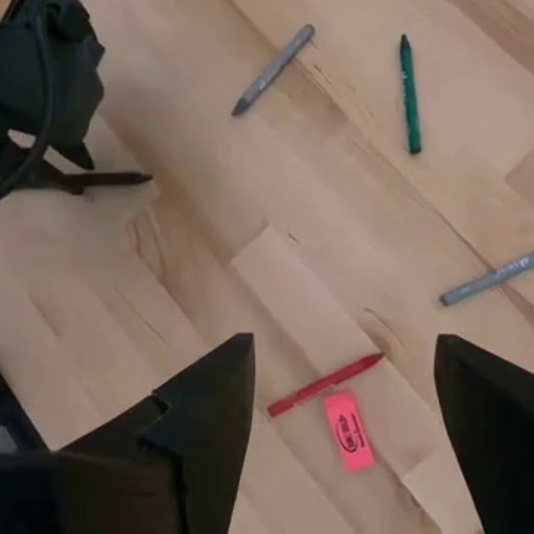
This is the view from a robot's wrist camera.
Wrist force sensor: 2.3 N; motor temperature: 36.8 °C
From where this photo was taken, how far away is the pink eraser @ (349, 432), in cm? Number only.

31.9

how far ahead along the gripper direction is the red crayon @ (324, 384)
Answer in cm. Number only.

18.3

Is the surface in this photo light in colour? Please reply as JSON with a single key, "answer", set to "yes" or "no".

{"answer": "yes"}

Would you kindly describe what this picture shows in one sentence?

Dark gripper jaws reach in over a pale wooden surface where red, green and grey crayons and a pink eraser lie scattered, with another dark gripper-like device at the upper left.

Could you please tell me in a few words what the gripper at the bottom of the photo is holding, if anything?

Nothing.

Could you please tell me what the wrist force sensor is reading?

The wrist force sensor is reading 2.3 N.

